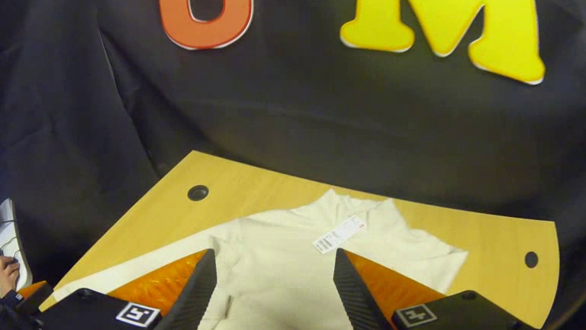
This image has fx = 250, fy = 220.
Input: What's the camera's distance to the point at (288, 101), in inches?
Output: 18.0in
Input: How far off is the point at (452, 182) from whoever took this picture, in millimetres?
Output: 445mm
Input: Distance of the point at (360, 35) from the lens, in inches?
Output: 12.5in
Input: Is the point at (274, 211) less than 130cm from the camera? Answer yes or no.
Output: yes
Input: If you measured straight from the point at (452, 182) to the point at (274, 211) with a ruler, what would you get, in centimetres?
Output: 39.5cm
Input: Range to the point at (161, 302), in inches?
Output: 3.2in
